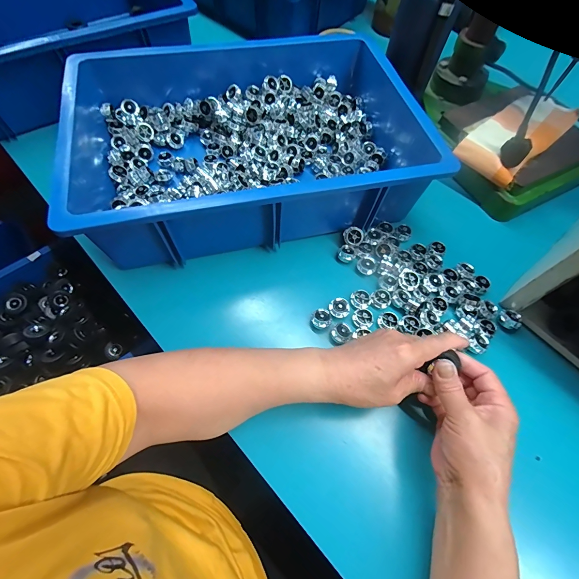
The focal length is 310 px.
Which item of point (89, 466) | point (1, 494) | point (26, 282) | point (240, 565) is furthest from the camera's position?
point (26, 282)

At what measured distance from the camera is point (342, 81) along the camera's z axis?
54.6 cm

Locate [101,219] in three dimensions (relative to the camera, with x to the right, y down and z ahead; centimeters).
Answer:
(-18.5, -6.9, 30.0)

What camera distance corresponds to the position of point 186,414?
276 millimetres

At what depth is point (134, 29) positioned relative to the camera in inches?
19.09

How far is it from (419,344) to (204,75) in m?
0.51

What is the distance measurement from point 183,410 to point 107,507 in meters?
0.09

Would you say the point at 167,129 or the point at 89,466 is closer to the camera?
the point at 89,466

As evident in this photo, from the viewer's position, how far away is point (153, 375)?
272mm

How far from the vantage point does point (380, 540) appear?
0.30m

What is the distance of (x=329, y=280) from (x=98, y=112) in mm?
425

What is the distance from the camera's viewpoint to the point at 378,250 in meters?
0.42

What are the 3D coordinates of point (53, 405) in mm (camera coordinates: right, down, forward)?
(-166, 82, 215)

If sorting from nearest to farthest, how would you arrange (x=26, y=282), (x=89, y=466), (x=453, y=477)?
(x=89, y=466), (x=453, y=477), (x=26, y=282)

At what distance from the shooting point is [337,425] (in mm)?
356

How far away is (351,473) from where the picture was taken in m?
0.33

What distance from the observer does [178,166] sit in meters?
0.46

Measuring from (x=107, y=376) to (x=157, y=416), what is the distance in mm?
55

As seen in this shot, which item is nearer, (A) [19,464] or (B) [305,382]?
(A) [19,464]

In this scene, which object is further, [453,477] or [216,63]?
[216,63]

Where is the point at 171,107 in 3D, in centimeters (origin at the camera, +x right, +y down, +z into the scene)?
(-18.7, -28.7, 48.3)

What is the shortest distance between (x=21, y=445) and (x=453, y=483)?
12.38 inches

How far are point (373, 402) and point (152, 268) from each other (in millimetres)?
307
